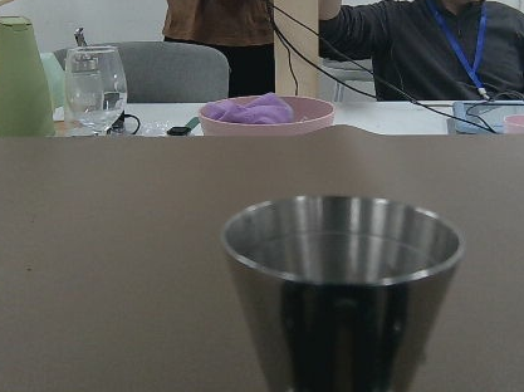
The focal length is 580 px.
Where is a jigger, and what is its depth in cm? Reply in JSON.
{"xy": [367, 255], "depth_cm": 22.3}
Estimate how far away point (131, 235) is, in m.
0.41
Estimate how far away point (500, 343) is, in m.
0.28
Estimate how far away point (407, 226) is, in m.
0.22
